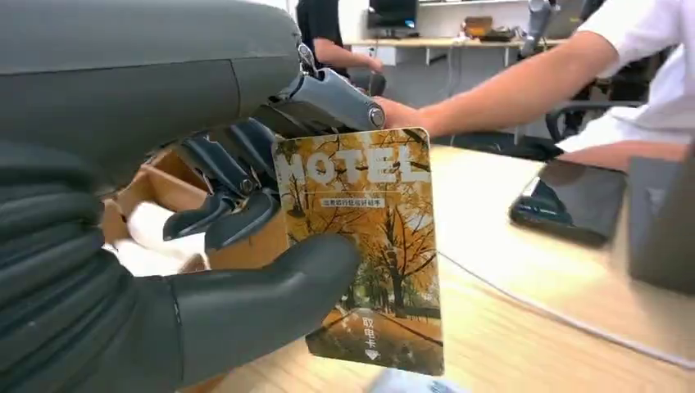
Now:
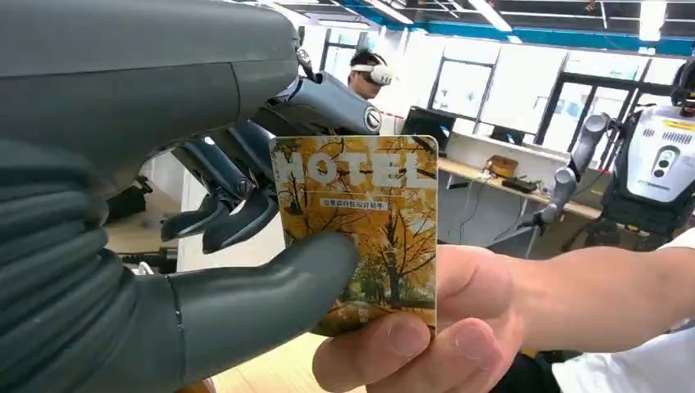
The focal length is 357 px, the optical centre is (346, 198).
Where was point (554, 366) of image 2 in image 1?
[559, 142]
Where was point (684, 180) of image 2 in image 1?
out of view
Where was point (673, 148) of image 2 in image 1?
out of view
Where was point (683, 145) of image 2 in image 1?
out of view
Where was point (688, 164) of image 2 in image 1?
out of view
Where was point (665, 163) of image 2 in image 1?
out of view
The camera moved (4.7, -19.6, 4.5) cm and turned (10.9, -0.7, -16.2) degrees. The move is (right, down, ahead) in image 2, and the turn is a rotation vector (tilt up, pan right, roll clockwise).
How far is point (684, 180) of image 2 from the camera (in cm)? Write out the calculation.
Match in image 1: out of view, so can't triangulate
Depth ≈ 132.6 cm
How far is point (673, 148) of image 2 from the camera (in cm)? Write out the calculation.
Match in image 1: out of view, so can't triangulate
Depth ≈ 133.5 cm
